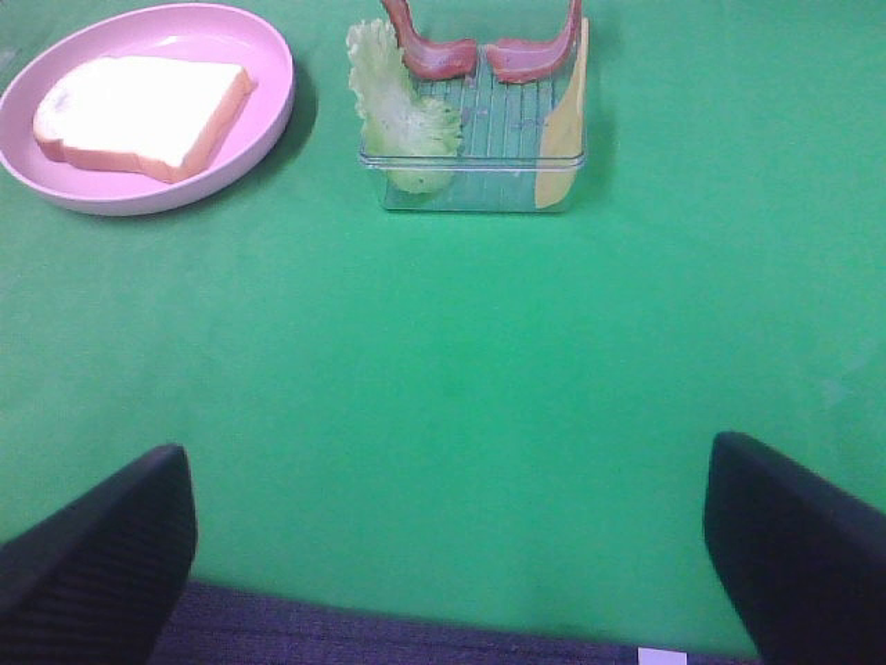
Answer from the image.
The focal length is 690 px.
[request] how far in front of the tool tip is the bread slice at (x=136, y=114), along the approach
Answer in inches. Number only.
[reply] 15.1
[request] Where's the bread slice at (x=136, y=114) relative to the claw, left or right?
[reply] left
